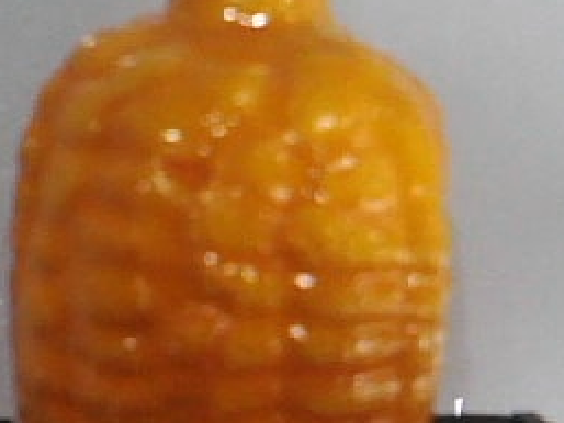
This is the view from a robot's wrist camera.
**What's the z-distance of point (183, 340) from the camera?
A. 0.042 m
B. 0.183 m
C. 0.088 m
D. 0.020 m**
C. 0.088 m

**how far apart point (262, 421) and point (494, 382)
A. 0.061 m
B. 0.090 m**
A. 0.061 m

**Checking: how far is point (494, 382) from my camera right now?
A. 0.143 m
B. 0.541 m
C. 0.074 m
D. 0.278 m**
A. 0.143 m

**How far would I have to move to get from point (347, 202) to point (183, 340) in a straight line?**
0.018 m

**How much distance separates the camera from point (40, 327)?
A. 0.094 m
B. 0.146 m**
A. 0.094 m

